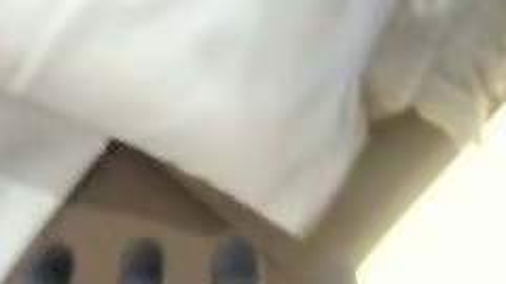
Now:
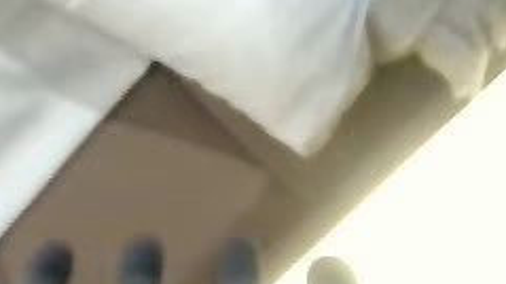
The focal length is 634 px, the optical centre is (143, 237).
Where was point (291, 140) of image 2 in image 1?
[284, 219]
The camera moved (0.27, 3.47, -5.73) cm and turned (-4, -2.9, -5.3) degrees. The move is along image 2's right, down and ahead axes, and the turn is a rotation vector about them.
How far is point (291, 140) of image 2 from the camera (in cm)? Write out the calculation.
Match in image 1: (284, 219)
Lens distortion: small
Corrected for the turn = (284, 219) rotated by (4, 2.9, 5.3) degrees = (322, 189)
Shift in y = 189 − 140 = 49 px
Pixels from centre = 189 − 237 = -48 px
Depth = (focal length × move down − pixels from centre × move ahead) / shift = (634 × 3.47 − (-48) × (-5.73)) / 49 = (2199.98 − 275.04) / 49 = 1924.94 / 49 = 39.3 cm
